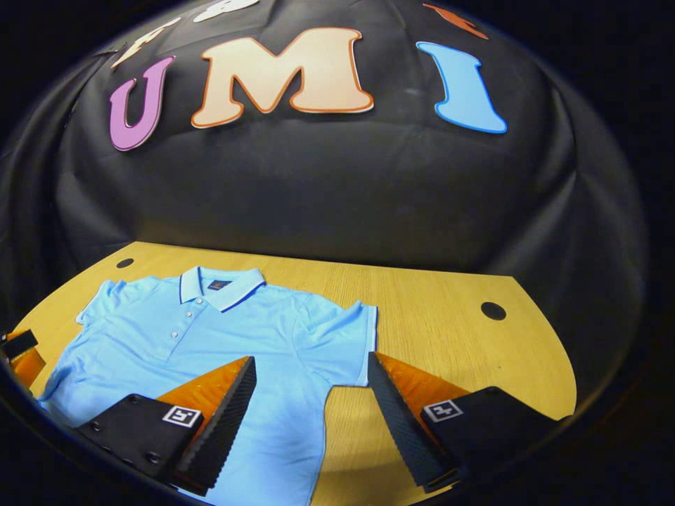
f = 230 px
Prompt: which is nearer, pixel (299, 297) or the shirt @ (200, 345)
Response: That's the shirt @ (200, 345).

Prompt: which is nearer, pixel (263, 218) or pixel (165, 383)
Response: That's pixel (165, 383).

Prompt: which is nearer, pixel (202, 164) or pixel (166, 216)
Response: That's pixel (202, 164).

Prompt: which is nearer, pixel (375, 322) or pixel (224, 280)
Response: That's pixel (375, 322).

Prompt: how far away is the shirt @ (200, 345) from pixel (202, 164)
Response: Close to 39 cm.

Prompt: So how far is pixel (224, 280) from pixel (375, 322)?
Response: Just about 29 cm.

